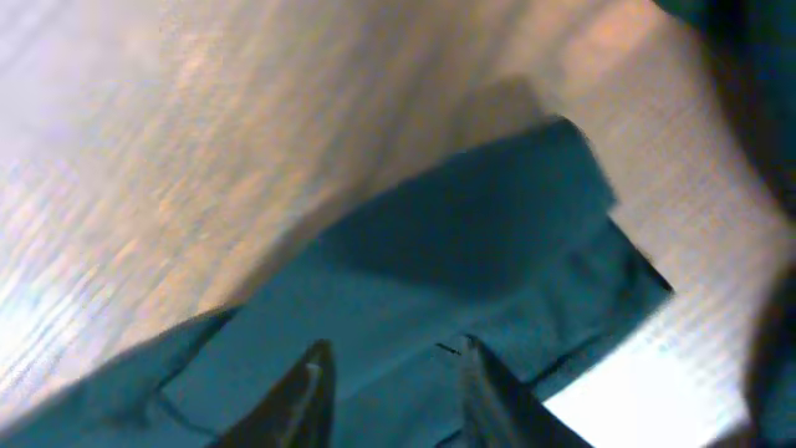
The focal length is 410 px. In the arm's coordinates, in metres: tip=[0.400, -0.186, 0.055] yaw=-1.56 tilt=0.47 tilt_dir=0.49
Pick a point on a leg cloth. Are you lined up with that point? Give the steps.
Leg cloth: at (473, 249)
Where the gripper would land: (431, 310)
Offset right in the image ≈ 0.016 m
Offset up in the image ≈ 0.024 m
Image right, in the arm's axes = (cos(yaw), sin(yaw)) = (cos(-1.56), sin(-1.56)) = (0.011, -1.000)
Image up, in the arm's axes = (-sin(yaw), cos(yaw)) = (1.000, 0.011)
Move = offset right × image right + offset up × image up = 0.016 × (0.011, -1.000) + 0.024 × (1.000, 0.011) = (0.024, -0.016) m
Target = tip + move = (0.400, -0.186) + (0.024, -0.016) = (0.424, -0.202) m
Distance to move = √(0.024² + (-0.016)²) = 0.029 m
Lined up (within 0.02 m)? 0.029 ≥ 0.02, so no
